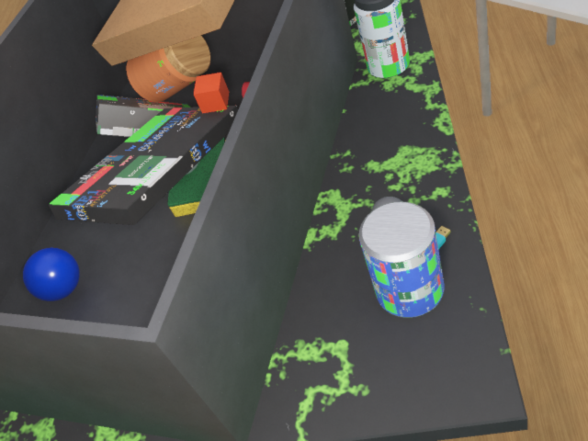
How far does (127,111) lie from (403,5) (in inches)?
18.75

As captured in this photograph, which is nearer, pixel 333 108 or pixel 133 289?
pixel 133 289

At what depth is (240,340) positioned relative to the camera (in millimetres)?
655

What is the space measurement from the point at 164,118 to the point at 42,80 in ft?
0.725

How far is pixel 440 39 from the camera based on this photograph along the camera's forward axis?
2.432 metres

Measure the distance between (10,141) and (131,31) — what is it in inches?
8.51

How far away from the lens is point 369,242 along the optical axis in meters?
0.658

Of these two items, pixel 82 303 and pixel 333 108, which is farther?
pixel 333 108

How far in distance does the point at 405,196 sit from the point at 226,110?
0.788 ft

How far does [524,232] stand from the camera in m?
1.829

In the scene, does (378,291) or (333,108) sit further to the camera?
(333,108)

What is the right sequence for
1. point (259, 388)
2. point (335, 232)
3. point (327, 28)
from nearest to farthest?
point (259, 388), point (335, 232), point (327, 28)

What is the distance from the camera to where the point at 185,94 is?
1069mm

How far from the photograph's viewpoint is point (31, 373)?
2.116 feet

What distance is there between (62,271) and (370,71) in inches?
19.75

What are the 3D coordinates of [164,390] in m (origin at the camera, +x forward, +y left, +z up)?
(0.590, 0.112, -0.147)

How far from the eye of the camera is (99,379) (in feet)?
2.005

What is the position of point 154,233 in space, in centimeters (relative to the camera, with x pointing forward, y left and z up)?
(89.2, 18.3, -1.8)

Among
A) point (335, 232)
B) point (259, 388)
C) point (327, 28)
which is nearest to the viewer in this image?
point (259, 388)

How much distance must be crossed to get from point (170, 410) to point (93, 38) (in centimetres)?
64.5

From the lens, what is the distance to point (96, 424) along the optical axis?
73.3 cm

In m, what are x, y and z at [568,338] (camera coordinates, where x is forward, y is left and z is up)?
(1.612, -0.651, -0.280)

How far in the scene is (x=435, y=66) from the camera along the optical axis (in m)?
0.962
